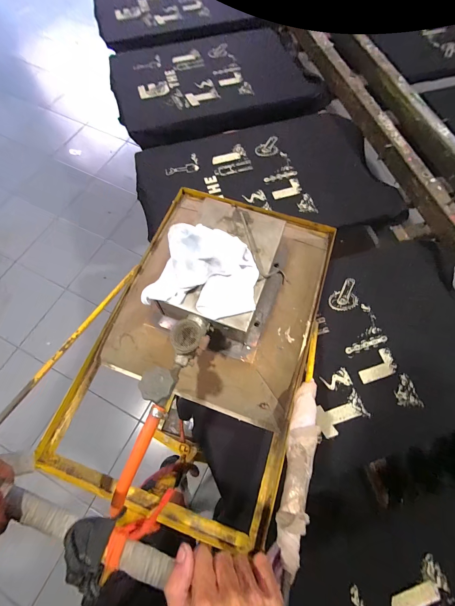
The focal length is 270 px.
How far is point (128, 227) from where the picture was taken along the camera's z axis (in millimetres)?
1606

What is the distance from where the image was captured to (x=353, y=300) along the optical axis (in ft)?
1.94

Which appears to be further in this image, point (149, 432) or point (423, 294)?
point (423, 294)

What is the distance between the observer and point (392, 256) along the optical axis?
744 mm

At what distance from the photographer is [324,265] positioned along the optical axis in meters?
0.56

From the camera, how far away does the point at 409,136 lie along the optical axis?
792 mm

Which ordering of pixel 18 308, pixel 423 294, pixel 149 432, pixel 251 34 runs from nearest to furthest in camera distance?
pixel 149 432 → pixel 423 294 → pixel 251 34 → pixel 18 308

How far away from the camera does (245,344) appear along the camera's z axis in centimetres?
43.6

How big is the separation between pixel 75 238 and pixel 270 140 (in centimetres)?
126.0

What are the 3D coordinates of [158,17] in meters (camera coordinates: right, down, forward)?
(-0.246, -1.020, 0.957)

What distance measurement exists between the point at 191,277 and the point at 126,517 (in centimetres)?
33.5

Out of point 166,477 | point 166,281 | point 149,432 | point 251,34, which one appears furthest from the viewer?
point 251,34

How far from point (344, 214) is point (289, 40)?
668mm

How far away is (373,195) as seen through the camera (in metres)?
0.75

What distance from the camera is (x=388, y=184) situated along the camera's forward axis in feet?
2.38

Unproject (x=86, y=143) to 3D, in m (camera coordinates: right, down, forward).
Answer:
(-0.977, -1.102, 1.850)

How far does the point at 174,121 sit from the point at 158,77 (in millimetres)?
205

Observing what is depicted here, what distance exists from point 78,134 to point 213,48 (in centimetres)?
142.7

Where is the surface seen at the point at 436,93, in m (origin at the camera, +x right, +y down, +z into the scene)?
(0.783, -0.785, 1.004)

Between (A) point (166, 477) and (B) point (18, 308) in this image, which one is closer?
(A) point (166, 477)

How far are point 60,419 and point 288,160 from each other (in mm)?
791

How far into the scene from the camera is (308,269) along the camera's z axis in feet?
1.75

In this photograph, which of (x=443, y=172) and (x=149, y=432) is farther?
(x=443, y=172)
